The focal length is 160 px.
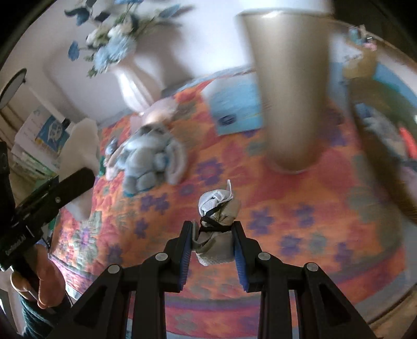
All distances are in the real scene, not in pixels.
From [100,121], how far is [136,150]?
45.6 cm

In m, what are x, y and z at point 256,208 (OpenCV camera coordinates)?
(0.050, 0.026, 0.168)

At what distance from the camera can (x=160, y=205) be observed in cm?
21.2

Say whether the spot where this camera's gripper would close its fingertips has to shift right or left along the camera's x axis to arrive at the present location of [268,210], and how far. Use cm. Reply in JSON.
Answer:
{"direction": "right", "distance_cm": 6.2}

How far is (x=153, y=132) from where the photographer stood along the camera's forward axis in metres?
0.224

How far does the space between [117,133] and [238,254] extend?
1.409 ft

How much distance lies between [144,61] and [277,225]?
49.4 cm

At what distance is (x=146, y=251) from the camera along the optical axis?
0.611 ft

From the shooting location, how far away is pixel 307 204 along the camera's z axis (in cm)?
15.0

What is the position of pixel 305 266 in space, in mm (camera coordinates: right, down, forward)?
(49, 42, 64)

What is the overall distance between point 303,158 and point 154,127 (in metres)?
0.213

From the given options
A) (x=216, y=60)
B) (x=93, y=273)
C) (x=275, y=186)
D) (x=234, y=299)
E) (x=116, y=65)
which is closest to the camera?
(x=234, y=299)

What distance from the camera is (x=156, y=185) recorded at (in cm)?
21.2

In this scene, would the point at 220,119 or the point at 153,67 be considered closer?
the point at 220,119

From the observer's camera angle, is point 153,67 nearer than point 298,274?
No

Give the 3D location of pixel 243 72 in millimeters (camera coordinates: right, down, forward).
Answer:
(79, -269, 312)

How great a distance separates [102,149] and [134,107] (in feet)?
0.497

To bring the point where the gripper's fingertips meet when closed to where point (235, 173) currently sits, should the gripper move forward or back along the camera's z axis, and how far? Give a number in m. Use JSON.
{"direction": "forward", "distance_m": 0.068}

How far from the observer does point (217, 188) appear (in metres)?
0.196

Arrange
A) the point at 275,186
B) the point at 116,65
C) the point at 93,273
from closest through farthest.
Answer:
the point at 275,186
the point at 93,273
the point at 116,65

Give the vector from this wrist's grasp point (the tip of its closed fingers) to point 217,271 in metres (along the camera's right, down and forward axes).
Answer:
(0.007, 0.053, 0.020)

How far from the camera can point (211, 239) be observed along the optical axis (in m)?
0.103

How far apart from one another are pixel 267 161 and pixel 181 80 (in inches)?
14.91

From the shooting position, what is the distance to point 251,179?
0.187 metres

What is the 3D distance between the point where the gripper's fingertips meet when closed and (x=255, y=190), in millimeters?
77

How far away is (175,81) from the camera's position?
1.307ft

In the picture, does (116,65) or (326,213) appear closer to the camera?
(326,213)
